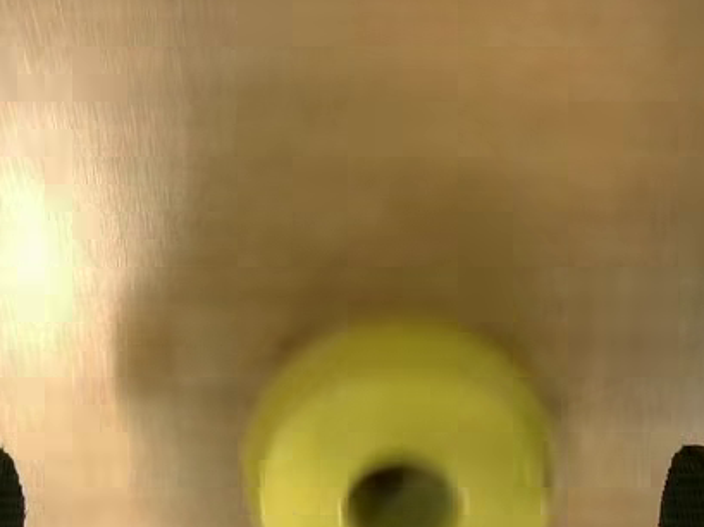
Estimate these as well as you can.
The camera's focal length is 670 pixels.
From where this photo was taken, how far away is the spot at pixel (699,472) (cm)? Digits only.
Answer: 8.7
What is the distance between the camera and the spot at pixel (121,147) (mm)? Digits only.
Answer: 103
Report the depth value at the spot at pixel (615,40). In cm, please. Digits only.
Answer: 9.8
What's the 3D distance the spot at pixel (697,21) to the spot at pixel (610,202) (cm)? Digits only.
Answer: 2.9
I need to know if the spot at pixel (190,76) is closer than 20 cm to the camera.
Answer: yes
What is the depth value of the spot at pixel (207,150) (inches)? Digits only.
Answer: 4.1
